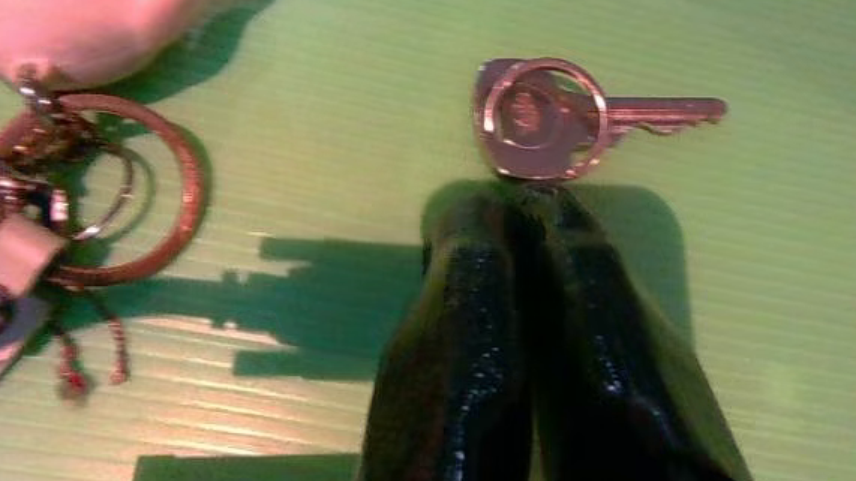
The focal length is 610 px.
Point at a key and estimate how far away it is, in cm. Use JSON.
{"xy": [546, 119], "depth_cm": 13.2}
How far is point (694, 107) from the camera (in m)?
0.12
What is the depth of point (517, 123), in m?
0.13
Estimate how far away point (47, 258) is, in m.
0.09
